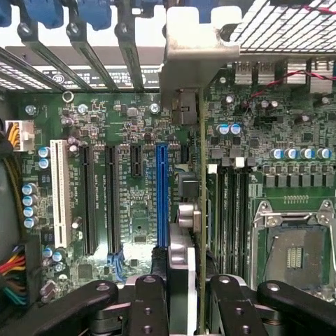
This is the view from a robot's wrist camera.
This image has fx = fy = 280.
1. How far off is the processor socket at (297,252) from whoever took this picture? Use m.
Estimated at 0.240 metres.
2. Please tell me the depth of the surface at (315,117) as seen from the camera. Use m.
I'd estimate 0.233 metres.
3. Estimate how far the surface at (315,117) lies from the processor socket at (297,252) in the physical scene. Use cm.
It's about 11.8 centimetres.
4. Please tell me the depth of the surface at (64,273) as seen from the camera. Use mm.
Roughly 231 millimetres from the viewpoint.
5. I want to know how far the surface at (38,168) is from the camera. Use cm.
The camera is 22.4 centimetres from the surface at (38,168).
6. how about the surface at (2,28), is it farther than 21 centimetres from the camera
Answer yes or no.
No.
